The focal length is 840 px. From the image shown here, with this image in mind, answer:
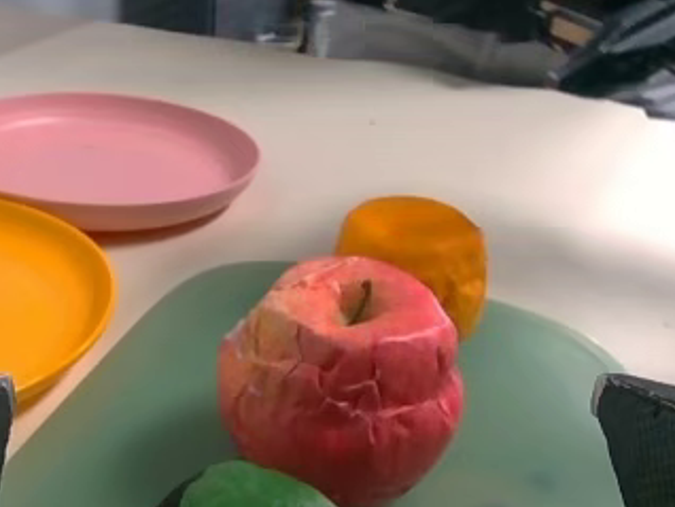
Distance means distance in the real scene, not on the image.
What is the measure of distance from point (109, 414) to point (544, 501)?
0.478 ft

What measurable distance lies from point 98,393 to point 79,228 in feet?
0.427

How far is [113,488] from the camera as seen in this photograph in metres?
0.245

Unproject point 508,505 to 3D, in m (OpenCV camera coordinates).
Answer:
(0.054, 0.081, 0.268)

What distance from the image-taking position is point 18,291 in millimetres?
334

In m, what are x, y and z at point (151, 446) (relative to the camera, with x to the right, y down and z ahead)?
(-0.060, 0.063, 0.265)

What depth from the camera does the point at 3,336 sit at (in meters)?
0.304

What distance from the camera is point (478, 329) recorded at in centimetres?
36.5

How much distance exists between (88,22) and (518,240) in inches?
20.96

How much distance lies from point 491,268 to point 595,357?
0.262 ft

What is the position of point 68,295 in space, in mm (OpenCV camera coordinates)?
(-110, 17, 334)

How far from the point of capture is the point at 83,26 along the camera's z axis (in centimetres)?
80.5

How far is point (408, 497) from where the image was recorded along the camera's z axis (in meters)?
0.265

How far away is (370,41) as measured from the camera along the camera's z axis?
85.0 cm

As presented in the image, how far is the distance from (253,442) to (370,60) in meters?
0.668

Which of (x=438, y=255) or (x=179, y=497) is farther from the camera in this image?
(x=438, y=255)

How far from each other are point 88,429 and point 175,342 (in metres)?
0.063

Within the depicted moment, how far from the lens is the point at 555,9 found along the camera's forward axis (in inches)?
14.46

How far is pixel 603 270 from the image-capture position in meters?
0.445
